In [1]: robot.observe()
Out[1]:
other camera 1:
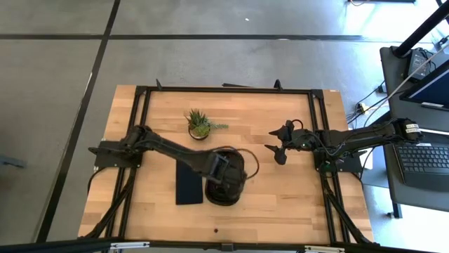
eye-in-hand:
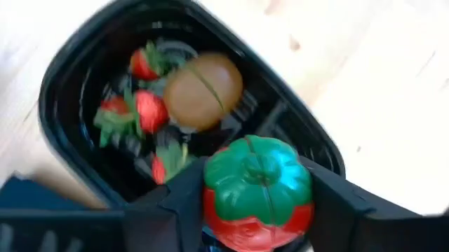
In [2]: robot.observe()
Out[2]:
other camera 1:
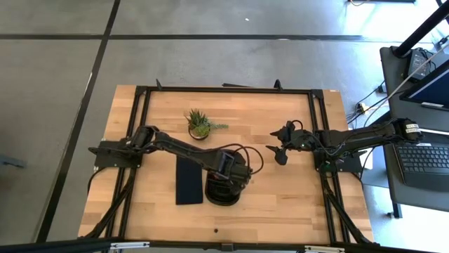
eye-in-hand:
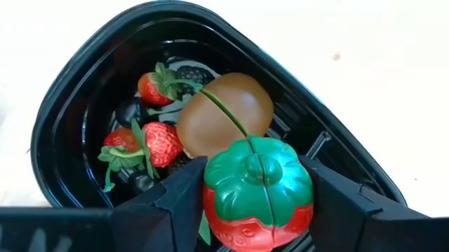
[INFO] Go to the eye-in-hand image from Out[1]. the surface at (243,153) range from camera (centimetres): 8.4
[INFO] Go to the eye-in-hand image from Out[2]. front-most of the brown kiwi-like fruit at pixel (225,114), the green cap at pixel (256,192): green cap
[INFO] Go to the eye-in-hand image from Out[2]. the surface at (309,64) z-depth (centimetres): 18.7
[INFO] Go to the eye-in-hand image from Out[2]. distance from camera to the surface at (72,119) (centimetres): 14.0
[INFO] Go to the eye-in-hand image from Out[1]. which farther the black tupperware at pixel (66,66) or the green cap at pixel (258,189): black tupperware
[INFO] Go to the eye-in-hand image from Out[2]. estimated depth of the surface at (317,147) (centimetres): 14.4
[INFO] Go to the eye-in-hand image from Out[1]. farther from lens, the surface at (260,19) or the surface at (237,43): surface at (260,19)
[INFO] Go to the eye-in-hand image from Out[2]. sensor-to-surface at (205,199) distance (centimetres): 8.4
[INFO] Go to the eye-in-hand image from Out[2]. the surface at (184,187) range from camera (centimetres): 7.3
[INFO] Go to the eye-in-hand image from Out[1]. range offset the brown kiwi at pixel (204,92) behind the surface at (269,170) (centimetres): 9.0
